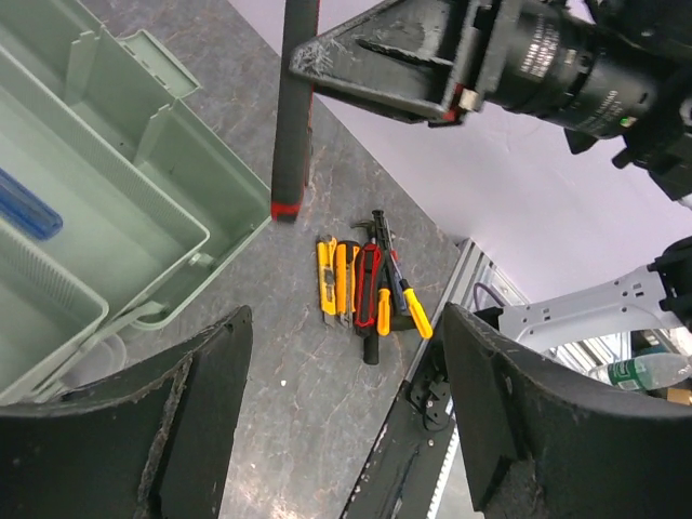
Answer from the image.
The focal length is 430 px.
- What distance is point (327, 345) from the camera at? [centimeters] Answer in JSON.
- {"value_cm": 58.3}
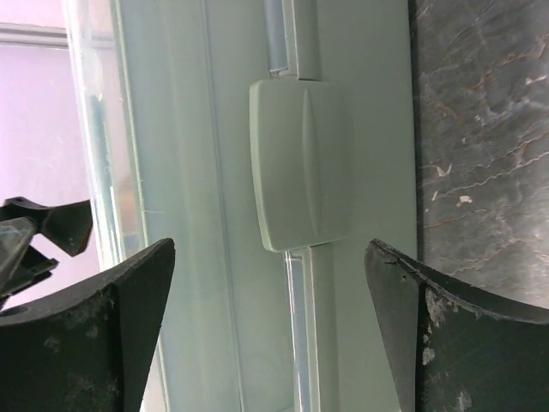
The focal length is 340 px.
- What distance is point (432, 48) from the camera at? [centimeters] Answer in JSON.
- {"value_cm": 22.5}
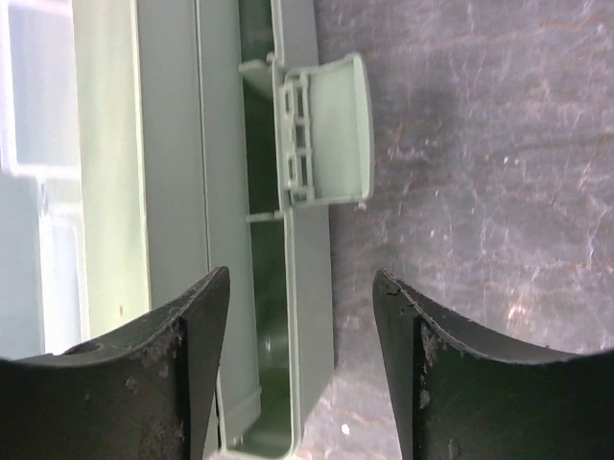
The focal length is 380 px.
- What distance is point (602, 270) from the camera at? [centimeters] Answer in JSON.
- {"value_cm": 26.0}
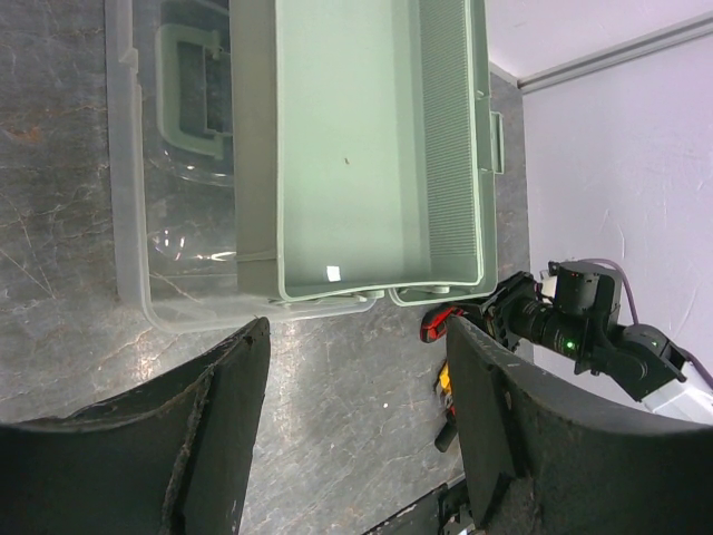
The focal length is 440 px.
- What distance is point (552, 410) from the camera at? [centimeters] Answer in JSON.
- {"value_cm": 6.8}
